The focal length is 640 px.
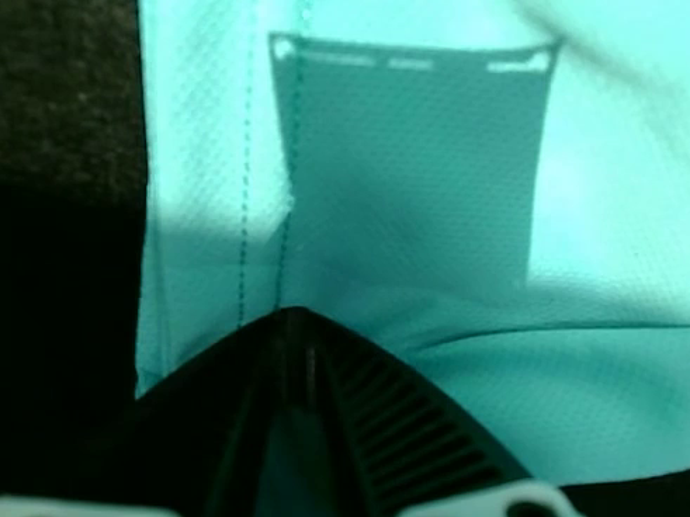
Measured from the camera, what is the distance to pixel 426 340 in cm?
13.5

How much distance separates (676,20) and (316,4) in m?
0.063

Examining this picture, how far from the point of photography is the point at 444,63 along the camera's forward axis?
0.362 ft

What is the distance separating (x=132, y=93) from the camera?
107 mm

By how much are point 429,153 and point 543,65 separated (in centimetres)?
2.6

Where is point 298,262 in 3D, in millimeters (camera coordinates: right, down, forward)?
(-9, 1, 124)

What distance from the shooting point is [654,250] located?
0.424 ft

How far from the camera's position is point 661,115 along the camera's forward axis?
11.8 cm

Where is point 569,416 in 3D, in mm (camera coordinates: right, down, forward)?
(48, 34, 139)

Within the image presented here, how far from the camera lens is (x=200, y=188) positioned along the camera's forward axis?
113 mm

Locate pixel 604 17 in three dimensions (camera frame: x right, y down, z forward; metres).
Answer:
(0.045, -0.042, 0.108)

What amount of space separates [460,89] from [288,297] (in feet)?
0.168

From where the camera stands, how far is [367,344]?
114 mm

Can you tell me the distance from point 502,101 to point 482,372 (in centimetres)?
5.7

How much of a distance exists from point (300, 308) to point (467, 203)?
0.126ft

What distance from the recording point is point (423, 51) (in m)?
0.109

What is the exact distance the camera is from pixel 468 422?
94 millimetres

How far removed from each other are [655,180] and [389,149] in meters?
0.053
